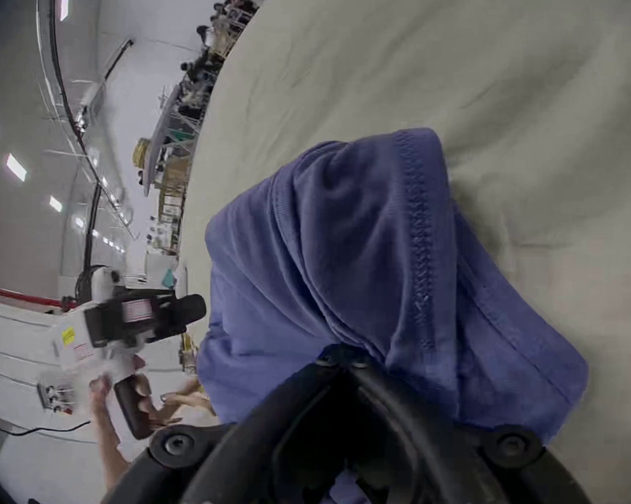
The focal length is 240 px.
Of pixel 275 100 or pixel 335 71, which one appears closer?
pixel 335 71

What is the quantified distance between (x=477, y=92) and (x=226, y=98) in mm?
711

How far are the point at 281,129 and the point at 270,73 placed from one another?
158 mm

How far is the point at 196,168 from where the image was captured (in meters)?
0.831

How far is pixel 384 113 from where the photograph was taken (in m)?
0.113

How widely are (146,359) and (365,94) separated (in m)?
2.319

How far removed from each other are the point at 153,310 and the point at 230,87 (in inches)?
25.56

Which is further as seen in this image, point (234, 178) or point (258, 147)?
point (234, 178)

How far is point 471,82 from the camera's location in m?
0.072

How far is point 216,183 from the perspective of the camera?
448 mm

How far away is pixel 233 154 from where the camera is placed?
0.364 meters

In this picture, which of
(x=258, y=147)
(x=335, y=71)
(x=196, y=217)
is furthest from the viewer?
(x=196, y=217)

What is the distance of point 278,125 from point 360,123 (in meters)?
0.128

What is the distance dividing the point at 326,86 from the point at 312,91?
21mm

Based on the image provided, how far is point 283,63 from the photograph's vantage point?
251 mm

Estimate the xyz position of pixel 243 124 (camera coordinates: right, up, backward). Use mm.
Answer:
(-120, 201, -342)

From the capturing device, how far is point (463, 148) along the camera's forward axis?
0.082 m

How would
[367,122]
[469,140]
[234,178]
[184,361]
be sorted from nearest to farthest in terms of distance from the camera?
[469,140], [367,122], [234,178], [184,361]

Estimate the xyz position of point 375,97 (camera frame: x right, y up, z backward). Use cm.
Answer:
(3.3, 9.1, -11.9)

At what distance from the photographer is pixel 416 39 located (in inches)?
3.70

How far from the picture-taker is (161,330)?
0.213 metres

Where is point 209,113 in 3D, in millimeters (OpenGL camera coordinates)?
(-481, 593, -886)
